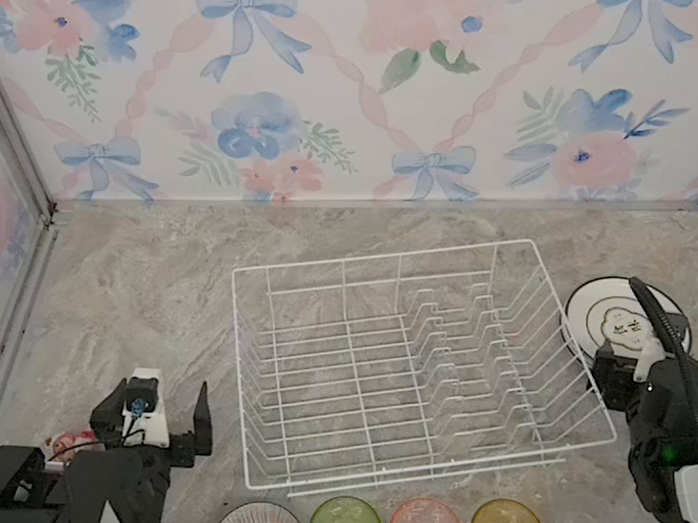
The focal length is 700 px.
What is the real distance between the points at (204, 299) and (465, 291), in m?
0.41
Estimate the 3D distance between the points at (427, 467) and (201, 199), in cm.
66.7
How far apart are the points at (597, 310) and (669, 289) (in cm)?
15.3
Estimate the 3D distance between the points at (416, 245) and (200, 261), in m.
0.36
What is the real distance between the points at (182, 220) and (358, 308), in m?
0.36
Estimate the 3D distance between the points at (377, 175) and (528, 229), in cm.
27.6
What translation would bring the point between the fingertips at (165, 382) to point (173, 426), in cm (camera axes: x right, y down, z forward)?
-0.8, 7.2, 7.5
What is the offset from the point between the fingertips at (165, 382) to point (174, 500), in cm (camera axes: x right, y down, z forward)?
1.0, 15.3, 1.0
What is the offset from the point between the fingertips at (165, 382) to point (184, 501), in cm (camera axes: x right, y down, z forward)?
2.2, 15.4, 0.9
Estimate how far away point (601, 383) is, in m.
0.88
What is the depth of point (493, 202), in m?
1.27
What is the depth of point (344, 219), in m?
1.21
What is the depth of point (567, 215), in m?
1.22
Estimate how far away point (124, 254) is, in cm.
116.2
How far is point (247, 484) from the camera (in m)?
0.79
